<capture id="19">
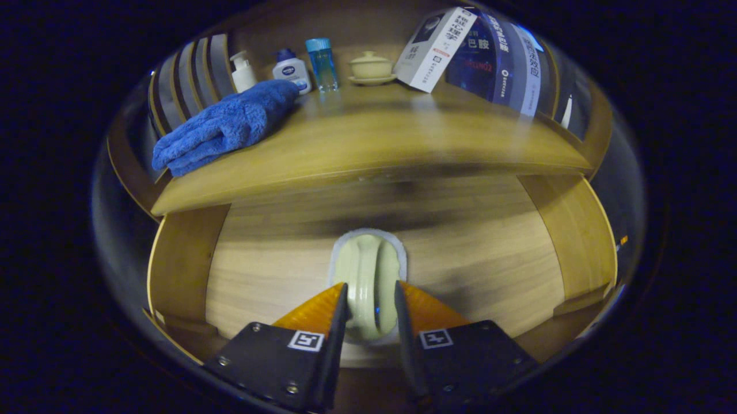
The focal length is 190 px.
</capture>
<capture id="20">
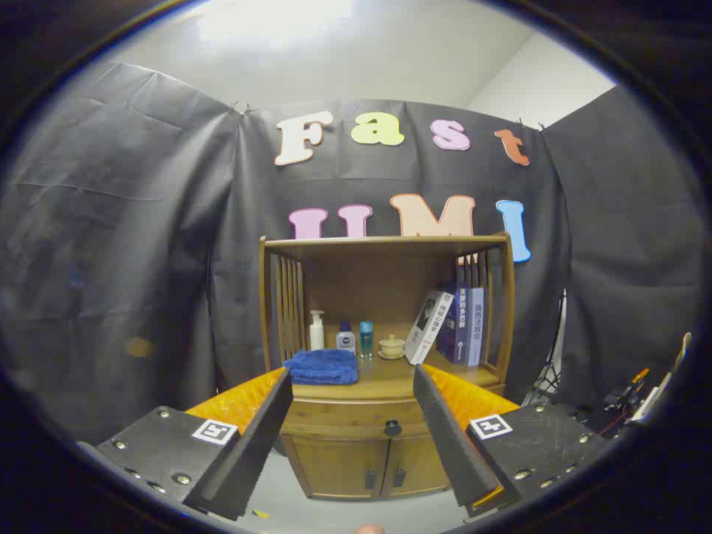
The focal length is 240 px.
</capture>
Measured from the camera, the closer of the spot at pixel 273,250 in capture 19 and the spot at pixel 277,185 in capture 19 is the spot at pixel 277,185 in capture 19.
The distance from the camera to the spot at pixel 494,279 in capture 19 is 0.158 m.
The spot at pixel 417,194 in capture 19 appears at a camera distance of 0.232 m.
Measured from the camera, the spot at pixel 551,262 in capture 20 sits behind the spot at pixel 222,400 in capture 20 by 0.752 m.
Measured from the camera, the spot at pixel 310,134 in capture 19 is 0.136 m away.
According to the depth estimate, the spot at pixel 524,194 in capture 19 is 0.217 m from the camera.
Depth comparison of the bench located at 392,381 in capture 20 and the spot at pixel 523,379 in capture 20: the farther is the spot at pixel 523,379 in capture 20.
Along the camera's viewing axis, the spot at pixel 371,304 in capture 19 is 0.121 m out.
